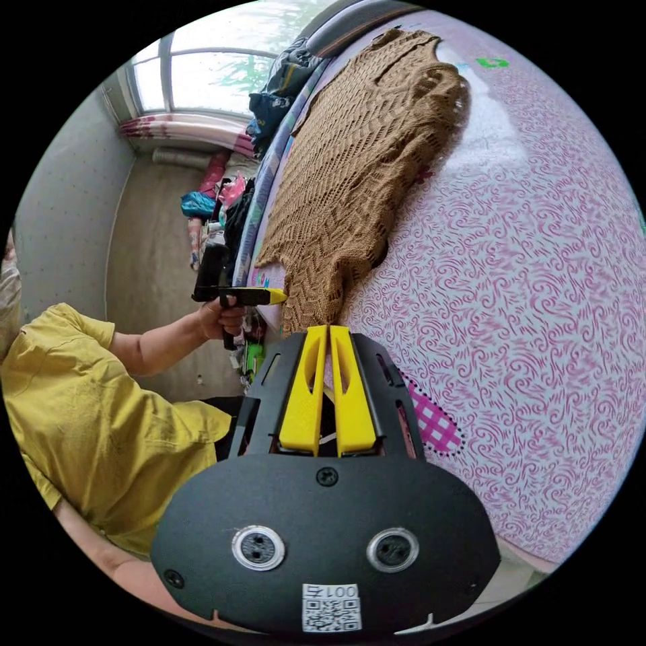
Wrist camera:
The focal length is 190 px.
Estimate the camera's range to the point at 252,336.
Roughly 90.6 inches.
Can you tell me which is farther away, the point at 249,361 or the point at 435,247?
The more distant is the point at 249,361.
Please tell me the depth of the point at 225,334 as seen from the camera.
About 13.4 inches.
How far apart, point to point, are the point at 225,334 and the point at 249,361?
About 84.5 inches, straight-line.
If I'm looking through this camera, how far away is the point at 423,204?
About 4.7 inches from the camera.
